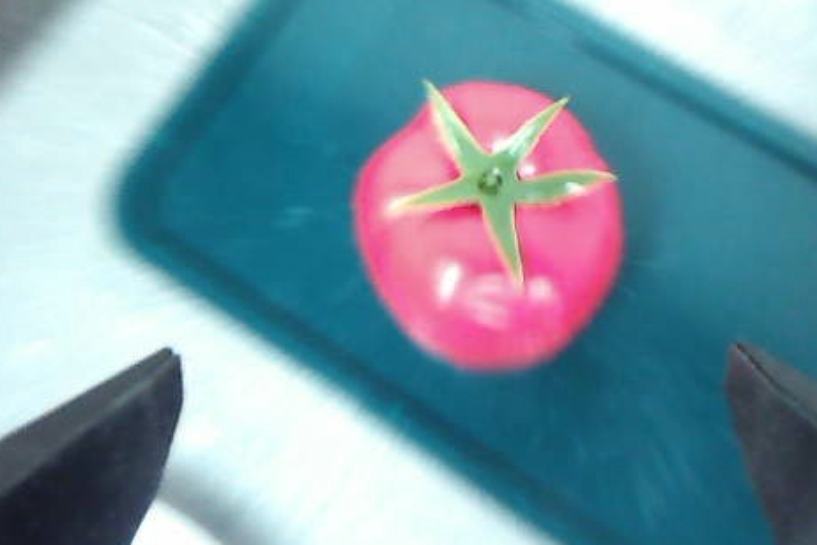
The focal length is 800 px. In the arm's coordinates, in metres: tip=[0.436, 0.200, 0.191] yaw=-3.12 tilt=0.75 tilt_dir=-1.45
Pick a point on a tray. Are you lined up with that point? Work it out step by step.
Tray: at (759, 291)
Where the gripper would land if lowered vertically: (491, 434)
Gap right in the image ≈ 0.091 m
Gap up in the image ≈ 0.047 m
Image right, in the arm's axes = (cos(yaw), sin(yaw)) = (cos(-3.12), sin(-3.12)) = (-1.000, -0.022)
Image up, in the arm's axes = (-sin(yaw), cos(yaw)) = (0.022, -1.000)
Move = gap right × image right + gap up × image up = 0.091 × (-1.000, -0.022) + 0.047 × (0.022, -1.000) = (-0.090, -0.049) m
Target = tip + move = (0.436, 0.200) + (-0.090, -0.049) = (0.346, 0.151) m
Length of the move = √((-0.090)² + (-0.049)²) = 0.102 m
Lined up (within 0.02 m)? 0.102 ≥ 0.02, so no
